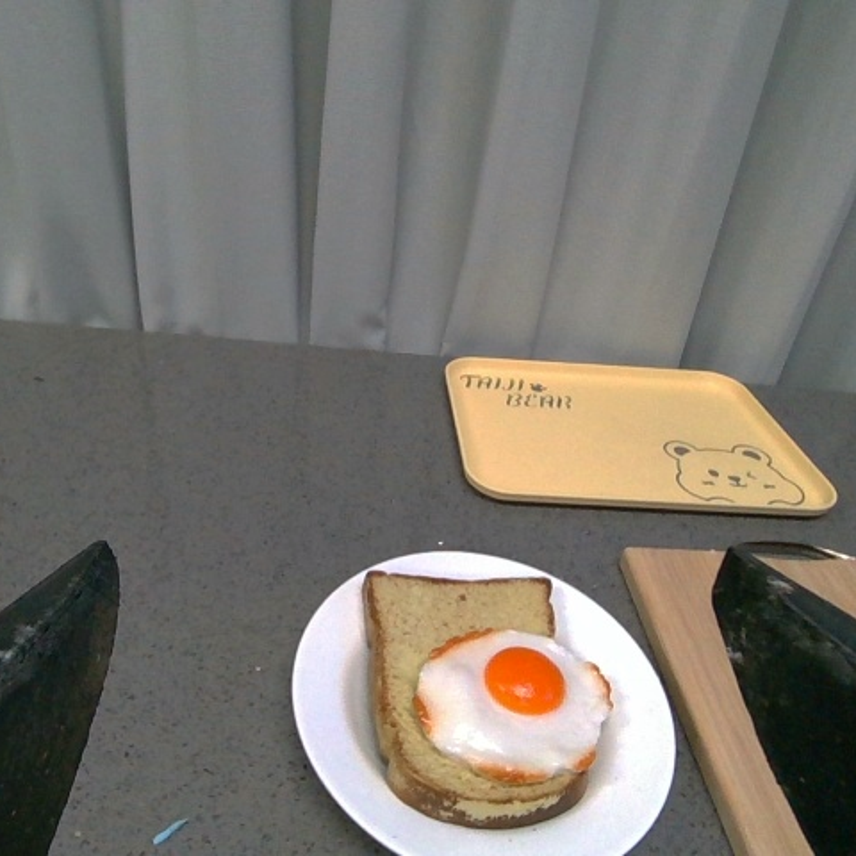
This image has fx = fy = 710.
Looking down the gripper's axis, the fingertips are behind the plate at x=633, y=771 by 13.8 cm.
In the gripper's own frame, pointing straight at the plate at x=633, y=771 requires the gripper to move down.
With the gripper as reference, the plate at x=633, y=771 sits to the right.
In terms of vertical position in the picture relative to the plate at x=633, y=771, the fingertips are further up.
